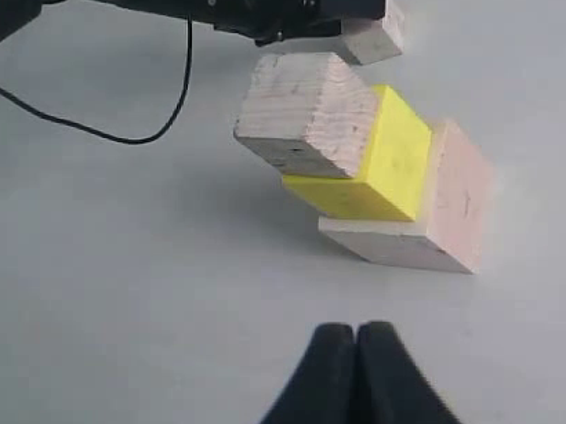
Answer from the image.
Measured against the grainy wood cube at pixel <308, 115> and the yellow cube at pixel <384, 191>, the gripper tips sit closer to the grainy wood cube.
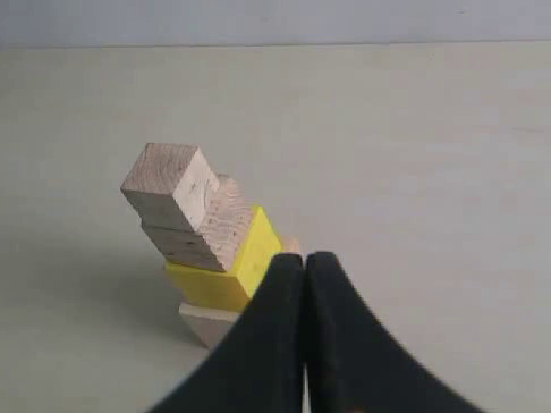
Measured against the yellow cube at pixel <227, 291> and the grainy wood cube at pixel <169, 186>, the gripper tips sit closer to the grainy wood cube.
